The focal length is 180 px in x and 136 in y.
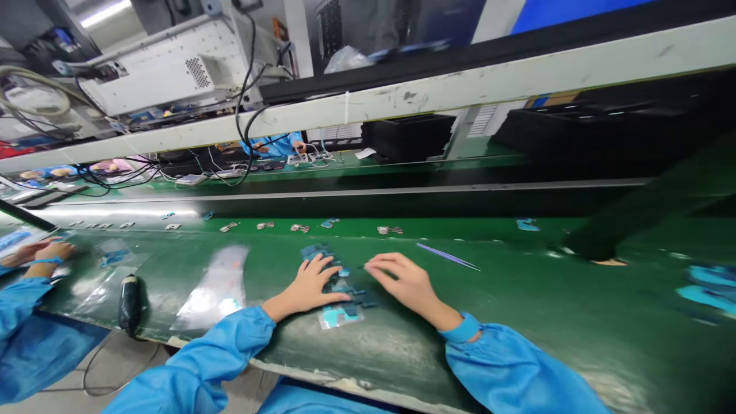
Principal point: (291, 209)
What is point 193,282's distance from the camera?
1.720 ft

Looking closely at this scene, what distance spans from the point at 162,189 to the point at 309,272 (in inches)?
64.47

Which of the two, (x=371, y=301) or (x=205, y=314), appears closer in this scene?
(x=371, y=301)

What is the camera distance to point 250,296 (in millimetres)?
455

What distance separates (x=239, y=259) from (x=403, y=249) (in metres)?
0.47

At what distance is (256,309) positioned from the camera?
377 millimetres

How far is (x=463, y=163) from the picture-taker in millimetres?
932

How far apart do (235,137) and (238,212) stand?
54.5cm

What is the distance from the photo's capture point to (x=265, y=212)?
2.673 feet

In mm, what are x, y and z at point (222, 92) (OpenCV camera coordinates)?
(-159, -357, 420)

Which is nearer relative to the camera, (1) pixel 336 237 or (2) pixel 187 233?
(1) pixel 336 237

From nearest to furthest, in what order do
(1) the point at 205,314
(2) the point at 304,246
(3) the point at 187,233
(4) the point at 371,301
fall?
(4) the point at 371,301 < (1) the point at 205,314 < (2) the point at 304,246 < (3) the point at 187,233

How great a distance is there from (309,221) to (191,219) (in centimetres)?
57.3

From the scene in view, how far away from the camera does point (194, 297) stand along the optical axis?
0.48 m

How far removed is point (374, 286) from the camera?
0.42 meters

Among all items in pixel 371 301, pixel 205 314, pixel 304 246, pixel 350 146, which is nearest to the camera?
pixel 371 301

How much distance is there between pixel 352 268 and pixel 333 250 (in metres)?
0.08

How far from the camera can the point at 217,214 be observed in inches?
34.04

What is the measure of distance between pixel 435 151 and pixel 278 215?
0.88 metres

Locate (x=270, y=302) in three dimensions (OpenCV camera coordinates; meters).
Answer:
(-0.044, 0.259, 0.388)

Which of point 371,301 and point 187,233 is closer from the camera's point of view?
point 371,301

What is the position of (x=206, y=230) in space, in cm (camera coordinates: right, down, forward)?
(-35.2, 10.9, 75.2)

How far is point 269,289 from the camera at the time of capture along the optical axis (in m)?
0.46
